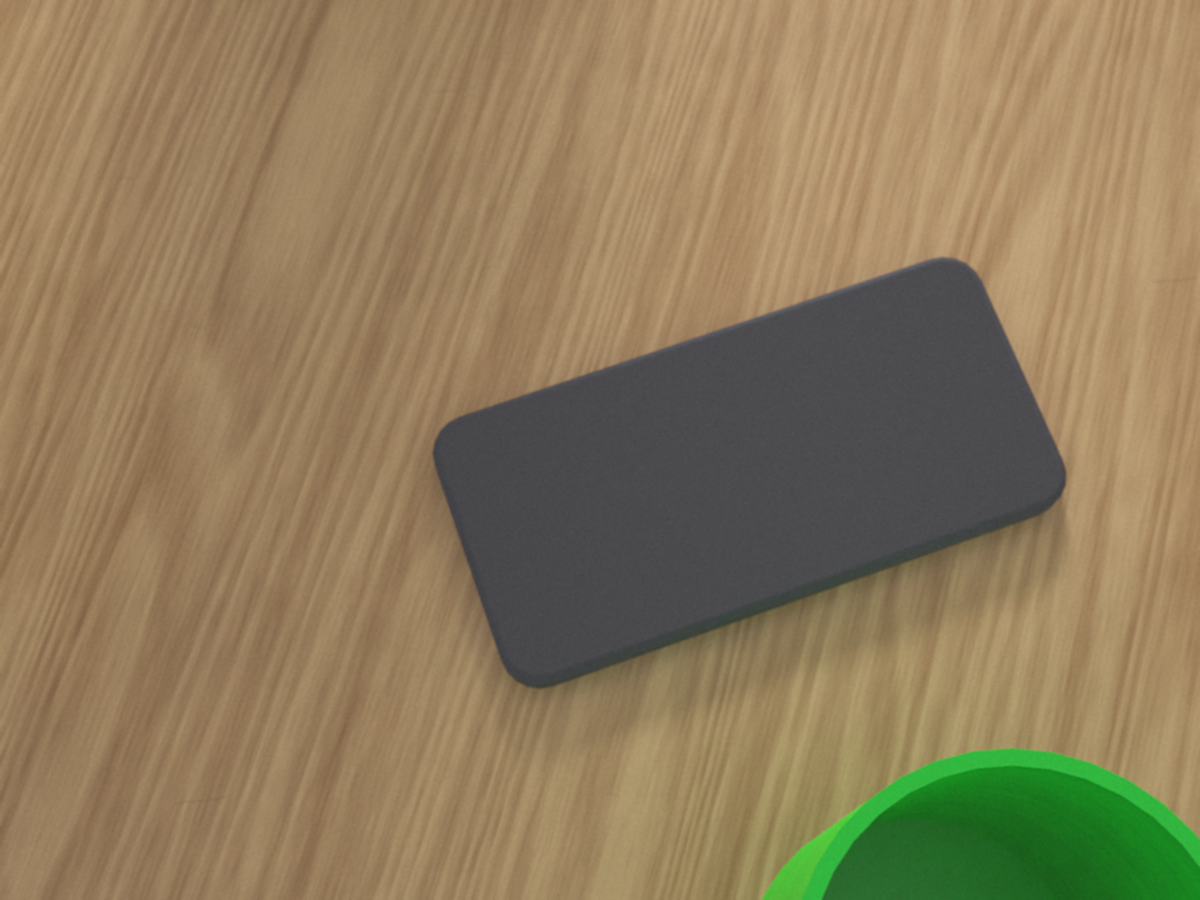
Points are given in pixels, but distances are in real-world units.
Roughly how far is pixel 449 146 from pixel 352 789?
0.545 ft

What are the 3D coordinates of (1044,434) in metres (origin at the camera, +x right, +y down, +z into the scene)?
(0.107, -0.004, 0.420)

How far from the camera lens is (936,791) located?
0.34 m

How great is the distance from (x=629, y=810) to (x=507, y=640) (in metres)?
0.05

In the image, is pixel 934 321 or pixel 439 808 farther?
pixel 934 321

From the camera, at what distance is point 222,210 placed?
44.8cm

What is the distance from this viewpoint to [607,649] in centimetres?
40.5

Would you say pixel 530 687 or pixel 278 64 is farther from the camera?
pixel 278 64

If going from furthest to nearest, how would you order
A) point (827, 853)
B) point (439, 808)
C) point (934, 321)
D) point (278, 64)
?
point (278, 64) > point (934, 321) > point (439, 808) > point (827, 853)

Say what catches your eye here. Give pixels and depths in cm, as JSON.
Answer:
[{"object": "phone", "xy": [744, 470], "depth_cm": 41.8}]

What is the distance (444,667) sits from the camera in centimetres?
41.2

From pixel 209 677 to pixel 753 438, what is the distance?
0.14m

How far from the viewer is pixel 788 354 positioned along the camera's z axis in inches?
16.80

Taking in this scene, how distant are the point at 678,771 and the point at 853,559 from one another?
6.5 centimetres

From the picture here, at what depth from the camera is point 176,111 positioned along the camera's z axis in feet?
1.50

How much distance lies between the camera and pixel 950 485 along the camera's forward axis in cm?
41.7

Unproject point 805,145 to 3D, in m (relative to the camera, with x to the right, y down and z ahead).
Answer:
(0.053, -0.079, 0.453)

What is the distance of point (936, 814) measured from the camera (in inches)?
15.13
